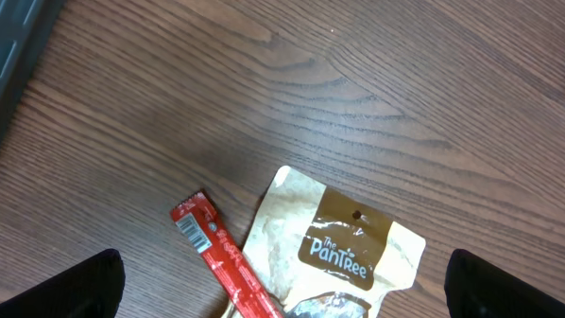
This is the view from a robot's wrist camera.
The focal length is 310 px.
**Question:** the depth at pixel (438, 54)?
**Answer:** 26.6 centimetres

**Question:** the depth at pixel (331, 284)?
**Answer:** 25.1 centimetres

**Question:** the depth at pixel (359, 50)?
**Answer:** 25.7 centimetres

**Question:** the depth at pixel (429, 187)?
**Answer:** 28.2 centimetres

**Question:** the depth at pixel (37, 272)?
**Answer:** 25.0 centimetres

